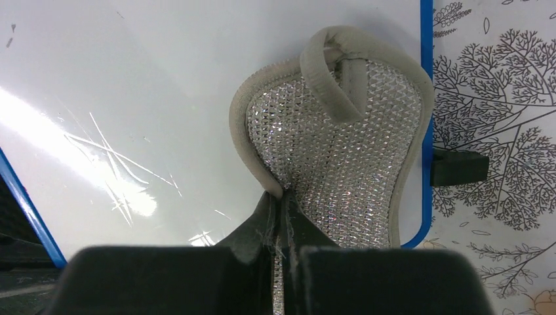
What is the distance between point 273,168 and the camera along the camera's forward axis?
12.9 centimetres

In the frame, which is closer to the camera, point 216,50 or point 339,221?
point 216,50

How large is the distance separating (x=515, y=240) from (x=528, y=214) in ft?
0.060

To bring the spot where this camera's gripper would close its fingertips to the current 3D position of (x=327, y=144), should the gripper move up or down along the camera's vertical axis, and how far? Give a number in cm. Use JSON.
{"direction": "up", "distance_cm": 2.6}

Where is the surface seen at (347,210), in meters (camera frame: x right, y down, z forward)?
(0.034, 0.026, 0.145)

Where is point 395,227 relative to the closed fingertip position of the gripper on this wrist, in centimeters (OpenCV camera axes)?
(6.4, 1.8, 0.6)

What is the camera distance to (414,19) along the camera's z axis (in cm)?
13.1

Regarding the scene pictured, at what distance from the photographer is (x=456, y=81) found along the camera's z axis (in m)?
0.156

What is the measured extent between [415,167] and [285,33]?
10.0 centimetres

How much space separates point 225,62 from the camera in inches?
4.95

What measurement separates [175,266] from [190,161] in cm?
10.9

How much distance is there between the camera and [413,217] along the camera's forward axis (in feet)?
0.563

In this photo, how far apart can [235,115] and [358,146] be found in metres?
0.058

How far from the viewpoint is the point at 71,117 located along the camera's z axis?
0.402ft

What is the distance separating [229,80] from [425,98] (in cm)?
8.8

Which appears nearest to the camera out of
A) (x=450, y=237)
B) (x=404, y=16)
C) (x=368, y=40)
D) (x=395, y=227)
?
(x=368, y=40)

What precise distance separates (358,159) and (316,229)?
52 millimetres

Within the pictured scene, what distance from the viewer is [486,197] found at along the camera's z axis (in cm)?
16.3

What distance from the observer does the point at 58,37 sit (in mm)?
112

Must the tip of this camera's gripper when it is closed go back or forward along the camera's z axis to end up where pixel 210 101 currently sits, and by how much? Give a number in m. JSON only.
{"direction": "back", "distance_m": 0.020}

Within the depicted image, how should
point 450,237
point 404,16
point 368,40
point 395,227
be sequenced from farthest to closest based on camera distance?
point 450,237 > point 395,227 > point 404,16 > point 368,40

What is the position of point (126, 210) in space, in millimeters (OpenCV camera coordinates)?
(-77, 25, 141)

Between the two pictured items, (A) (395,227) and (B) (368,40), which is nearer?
(B) (368,40)

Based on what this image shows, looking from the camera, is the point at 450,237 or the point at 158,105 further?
the point at 450,237

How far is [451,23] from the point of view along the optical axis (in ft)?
0.490

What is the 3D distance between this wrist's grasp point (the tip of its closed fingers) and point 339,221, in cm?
3.4

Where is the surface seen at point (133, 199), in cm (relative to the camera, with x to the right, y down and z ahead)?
(-7.3, 1.9, 13.9)
